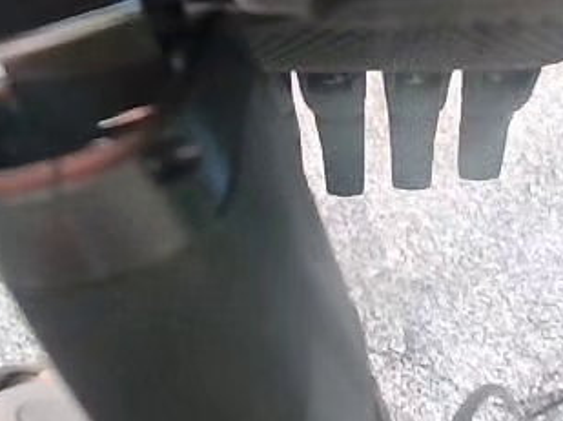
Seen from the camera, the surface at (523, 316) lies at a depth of 46.3 centimeters.
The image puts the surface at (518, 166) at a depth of 48.6 centimeters.
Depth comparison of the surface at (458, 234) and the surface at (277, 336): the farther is the surface at (458, 234).
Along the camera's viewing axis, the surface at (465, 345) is 45.9 centimeters out.
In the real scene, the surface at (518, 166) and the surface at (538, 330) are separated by 15.1 centimeters, point to point.
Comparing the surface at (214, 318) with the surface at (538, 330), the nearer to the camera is the surface at (214, 318).
